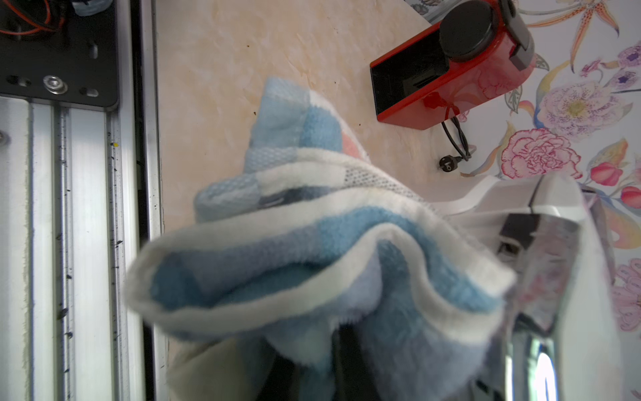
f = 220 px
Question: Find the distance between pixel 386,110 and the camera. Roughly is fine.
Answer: It's about 41 cm away.

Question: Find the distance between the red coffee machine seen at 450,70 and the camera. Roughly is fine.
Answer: It's about 32 cm away.

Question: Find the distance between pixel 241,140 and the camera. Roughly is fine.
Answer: It's about 26 cm away.

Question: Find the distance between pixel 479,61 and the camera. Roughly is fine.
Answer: It's about 30 cm away.

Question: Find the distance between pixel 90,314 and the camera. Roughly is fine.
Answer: It's about 17 cm away.

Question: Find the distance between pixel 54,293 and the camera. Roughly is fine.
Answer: It's about 16 cm away.

